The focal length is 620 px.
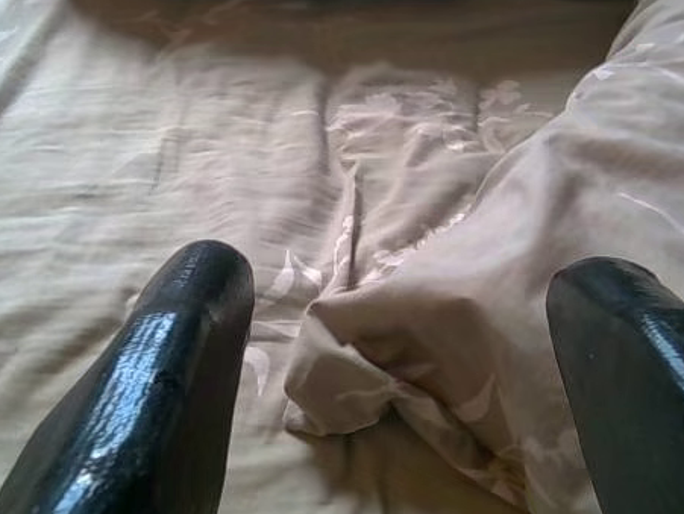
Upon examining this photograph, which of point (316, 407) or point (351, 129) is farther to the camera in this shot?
point (351, 129)

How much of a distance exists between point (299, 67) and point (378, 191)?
17.7 cm

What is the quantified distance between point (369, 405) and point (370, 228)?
0.160 metres

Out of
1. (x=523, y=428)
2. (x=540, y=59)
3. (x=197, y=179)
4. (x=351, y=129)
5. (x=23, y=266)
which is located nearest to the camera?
(x=523, y=428)

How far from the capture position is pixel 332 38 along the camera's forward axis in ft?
1.962

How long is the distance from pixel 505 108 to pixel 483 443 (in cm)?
34.2

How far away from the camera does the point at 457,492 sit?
31.4 cm

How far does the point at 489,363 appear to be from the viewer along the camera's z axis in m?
0.266

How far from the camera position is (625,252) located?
27.9 cm

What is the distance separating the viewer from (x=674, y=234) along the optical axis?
0.946 feet

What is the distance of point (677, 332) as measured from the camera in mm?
71

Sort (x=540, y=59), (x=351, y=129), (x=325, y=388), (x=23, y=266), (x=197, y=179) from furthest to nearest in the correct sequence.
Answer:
(x=540, y=59) → (x=351, y=129) → (x=197, y=179) → (x=23, y=266) → (x=325, y=388)

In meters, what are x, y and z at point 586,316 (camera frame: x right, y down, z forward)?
(0.037, 0.009, 0.091)

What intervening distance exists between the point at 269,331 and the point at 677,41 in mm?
357

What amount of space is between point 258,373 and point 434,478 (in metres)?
0.115

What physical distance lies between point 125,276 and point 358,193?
0.587ft

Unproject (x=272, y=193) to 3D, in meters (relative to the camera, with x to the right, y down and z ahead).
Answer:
(-0.053, -0.048, 0.461)

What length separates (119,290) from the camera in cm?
39.2

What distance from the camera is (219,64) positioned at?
0.568 metres

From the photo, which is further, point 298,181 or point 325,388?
point 298,181

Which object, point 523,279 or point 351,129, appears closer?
point 523,279

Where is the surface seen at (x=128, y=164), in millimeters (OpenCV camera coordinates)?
(-167, -72, 477)

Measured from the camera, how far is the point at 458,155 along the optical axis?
1.637 ft
